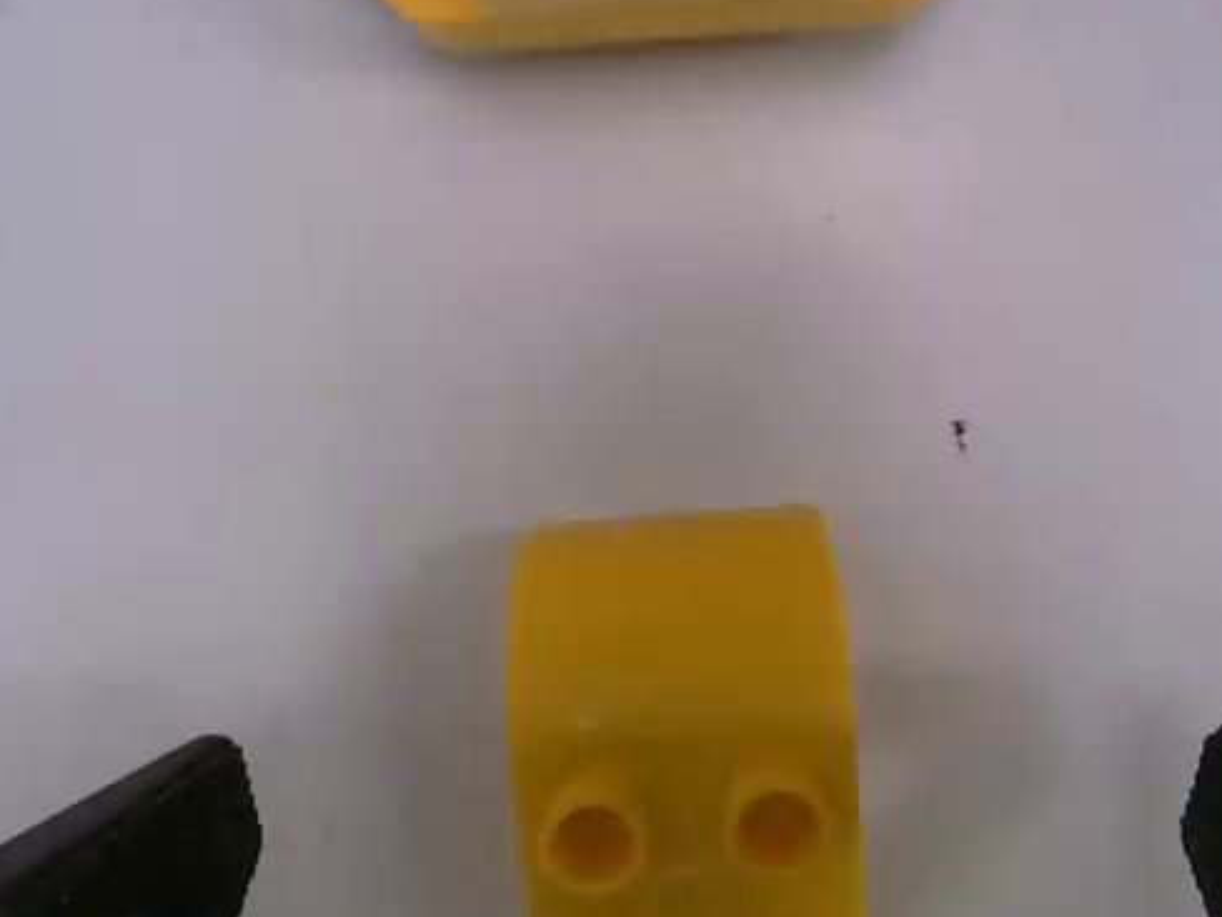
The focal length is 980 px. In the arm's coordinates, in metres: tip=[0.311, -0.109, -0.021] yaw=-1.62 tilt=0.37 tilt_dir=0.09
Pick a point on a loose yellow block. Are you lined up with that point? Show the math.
Loose yellow block: pixel (684, 722)
Where the gripper would land: (725, 787)
Error right in the picture ≈ -0.003 m
Error up in the picture ≈ 0.011 m
Picture right, in the arm's axes = (cos(yaw), sin(yaw)) = (cos(-1.62), sin(-1.62)) = (-0.049, -0.999)
Picture up, in the arm's axes = (-sin(yaw), cos(yaw)) = (0.999, -0.049)
Move = error right * picture right + error up * picture up = -0.003 * (-0.049, -0.999) + 0.011 * (0.999, -0.049) = (0.011, 0.002) m
Target = tip + move = (0.311, -0.109) + (0.011, 0.002) = (0.322, -0.107) m
Length of the move = sqrt(0.011^2 + 0.002^2) = 0.011 m
Lined up (within 0.02 m)? 0.011 < 0.02, so yes
